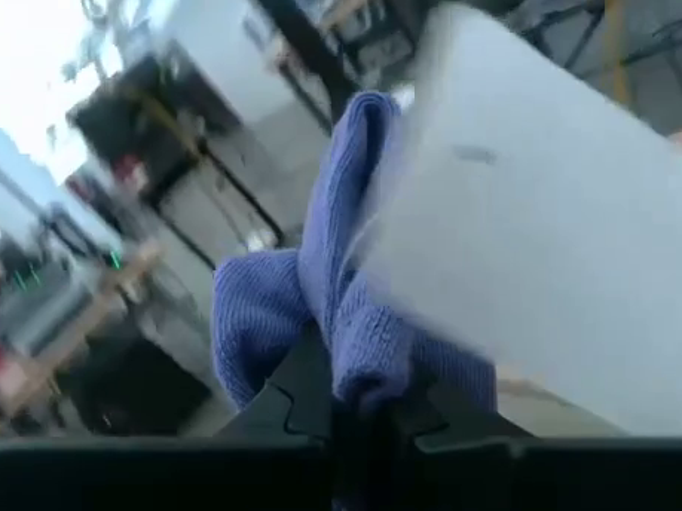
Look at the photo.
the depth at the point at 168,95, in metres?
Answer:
about 2.35 m
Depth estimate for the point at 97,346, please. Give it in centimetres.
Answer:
about 211 cm
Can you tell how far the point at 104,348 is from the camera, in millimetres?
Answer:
about 2132 mm
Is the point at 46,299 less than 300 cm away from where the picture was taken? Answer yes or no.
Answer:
yes
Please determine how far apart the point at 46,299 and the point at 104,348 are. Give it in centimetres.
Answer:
about 35 cm
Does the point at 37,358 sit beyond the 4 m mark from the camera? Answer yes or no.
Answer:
no
